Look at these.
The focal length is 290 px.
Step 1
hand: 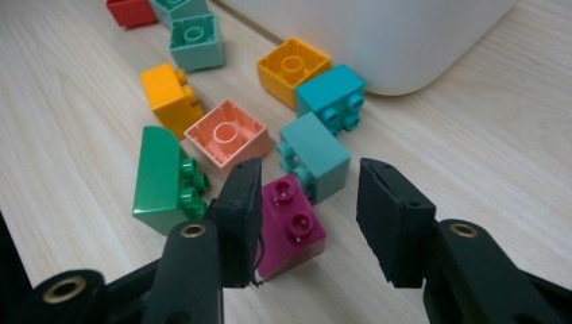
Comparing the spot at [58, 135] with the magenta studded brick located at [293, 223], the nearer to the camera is the magenta studded brick located at [293, 223].
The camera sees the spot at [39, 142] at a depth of 0.188m.
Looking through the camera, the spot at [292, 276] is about 0.135m away.
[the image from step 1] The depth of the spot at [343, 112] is 0.157m.
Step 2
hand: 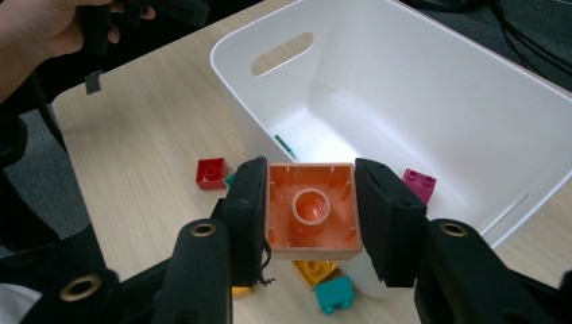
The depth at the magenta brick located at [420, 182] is 0.298m.
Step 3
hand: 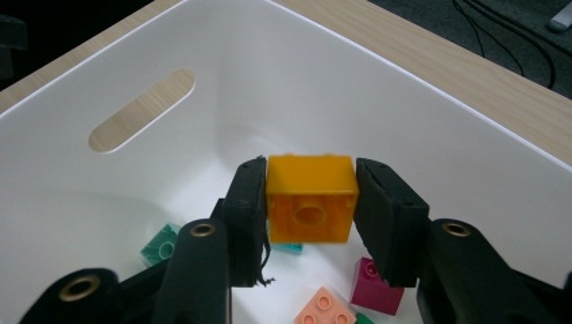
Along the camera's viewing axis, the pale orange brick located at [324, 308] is 0.205m out.
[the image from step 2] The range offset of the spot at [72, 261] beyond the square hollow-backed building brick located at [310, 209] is 0.289m.
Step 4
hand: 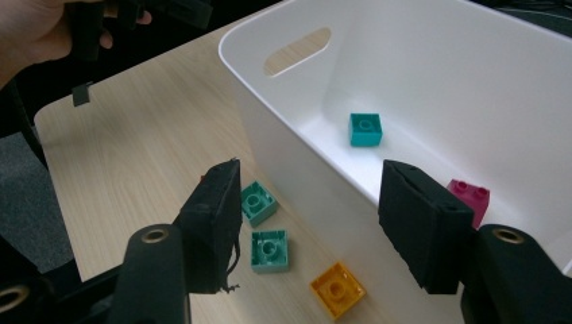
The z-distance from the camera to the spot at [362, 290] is 0.231m.
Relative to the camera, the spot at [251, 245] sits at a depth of 0.252m.
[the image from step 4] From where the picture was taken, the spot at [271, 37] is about 0.251m away.
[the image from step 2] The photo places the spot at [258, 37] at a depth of 0.287m.
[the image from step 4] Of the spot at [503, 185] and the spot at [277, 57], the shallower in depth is the spot at [503, 185].
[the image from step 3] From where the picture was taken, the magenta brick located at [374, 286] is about 0.202m away.
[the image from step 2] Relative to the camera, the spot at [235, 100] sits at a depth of 0.232m.
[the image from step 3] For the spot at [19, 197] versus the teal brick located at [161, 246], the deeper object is the teal brick located at [161, 246].
